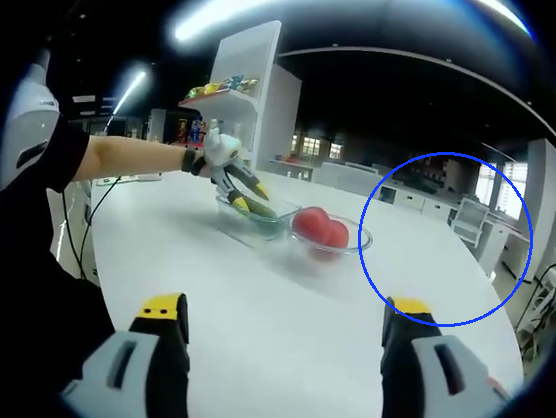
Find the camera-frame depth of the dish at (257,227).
39.6 cm

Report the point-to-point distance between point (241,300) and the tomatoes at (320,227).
16.3 cm

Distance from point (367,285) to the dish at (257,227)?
24.7 cm

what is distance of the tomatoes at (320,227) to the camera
29.0 cm

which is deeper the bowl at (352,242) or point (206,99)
point (206,99)

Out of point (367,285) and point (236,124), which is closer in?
point (367,285)

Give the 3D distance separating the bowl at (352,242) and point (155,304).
35.5 cm

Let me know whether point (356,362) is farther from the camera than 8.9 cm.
yes

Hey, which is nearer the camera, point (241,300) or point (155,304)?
point (155,304)

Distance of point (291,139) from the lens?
376.3 cm

